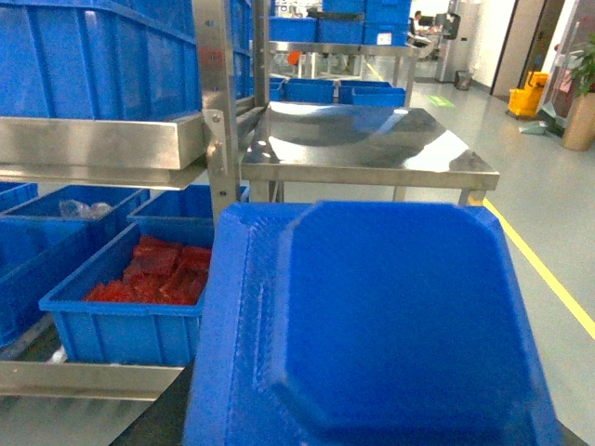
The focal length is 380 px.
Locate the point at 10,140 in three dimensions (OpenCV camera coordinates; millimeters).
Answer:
(-436, -136, 550)

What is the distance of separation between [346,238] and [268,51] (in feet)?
4.190

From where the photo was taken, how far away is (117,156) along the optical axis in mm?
561

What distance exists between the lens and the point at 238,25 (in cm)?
110.6

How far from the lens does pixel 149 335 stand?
826 mm

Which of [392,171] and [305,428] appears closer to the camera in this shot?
[305,428]

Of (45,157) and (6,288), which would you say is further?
(6,288)

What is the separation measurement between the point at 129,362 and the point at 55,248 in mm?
433

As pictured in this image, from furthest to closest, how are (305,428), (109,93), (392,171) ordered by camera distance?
(392,171), (109,93), (305,428)

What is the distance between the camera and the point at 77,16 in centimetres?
49.0

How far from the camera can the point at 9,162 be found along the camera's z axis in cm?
56.2

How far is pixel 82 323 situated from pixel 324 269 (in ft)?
3.004

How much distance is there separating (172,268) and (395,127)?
0.772 meters

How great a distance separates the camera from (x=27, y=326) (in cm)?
94.1

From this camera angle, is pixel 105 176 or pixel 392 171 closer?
pixel 105 176

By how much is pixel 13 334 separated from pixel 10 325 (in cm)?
2.4

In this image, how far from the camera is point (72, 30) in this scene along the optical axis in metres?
0.503

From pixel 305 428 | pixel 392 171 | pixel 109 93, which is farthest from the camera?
pixel 392 171

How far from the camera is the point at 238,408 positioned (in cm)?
6.2

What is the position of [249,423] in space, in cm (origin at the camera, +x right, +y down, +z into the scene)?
(-0.9, 3.1, 6.1)

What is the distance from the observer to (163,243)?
1.193 m

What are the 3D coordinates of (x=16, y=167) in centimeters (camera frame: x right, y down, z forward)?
(-44.4, -10.0, 57.0)
